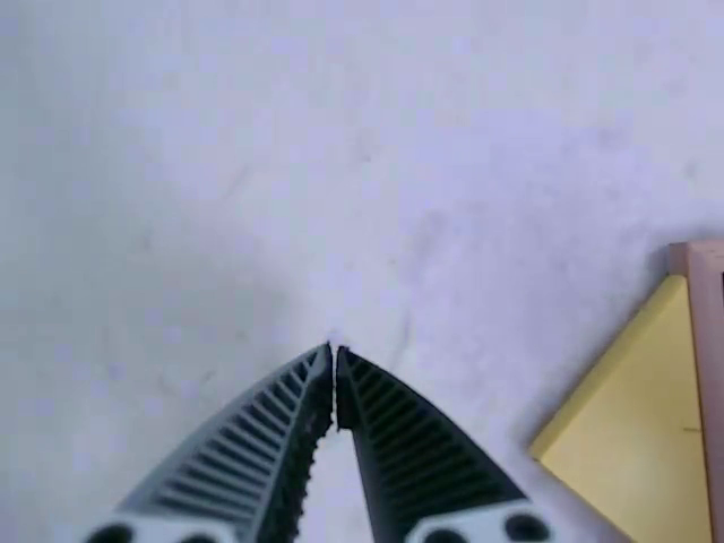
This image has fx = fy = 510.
What depth does the camera see the spot at (516, 20) at?

15.9 cm

distance camera the spot at (672, 279)

15.5 cm

Between the spot at (121, 368) and the spot at (516, 20), what's the distance?

16.2 cm

Estimate how far from the lens the spot at (121, 368) is.

15.6 cm

How far back from the lens is the spot at (427, 362)?

15.7 cm

